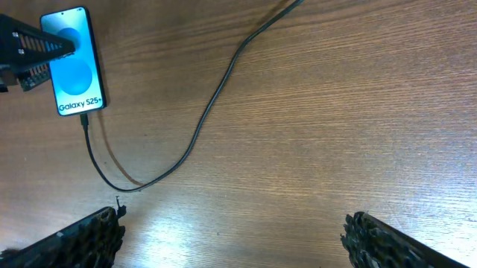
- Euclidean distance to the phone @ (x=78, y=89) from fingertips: 0.388 metres
